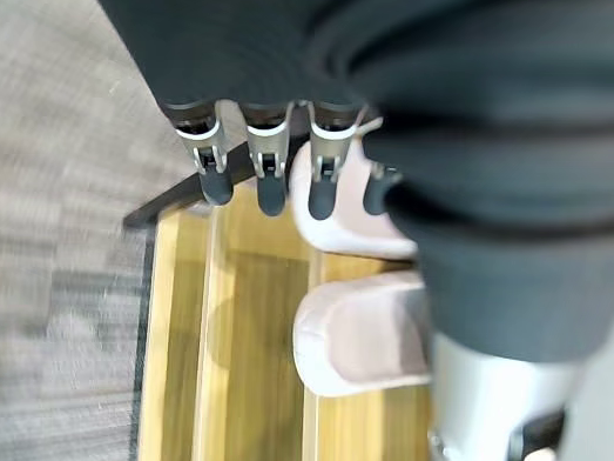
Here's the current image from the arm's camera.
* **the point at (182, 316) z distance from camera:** 54.6 cm
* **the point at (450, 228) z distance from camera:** 6.5 cm
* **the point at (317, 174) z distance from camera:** 15.8 cm
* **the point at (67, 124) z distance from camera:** 58.4 cm
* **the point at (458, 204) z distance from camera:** 6.1 cm
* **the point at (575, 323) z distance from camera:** 6.5 cm
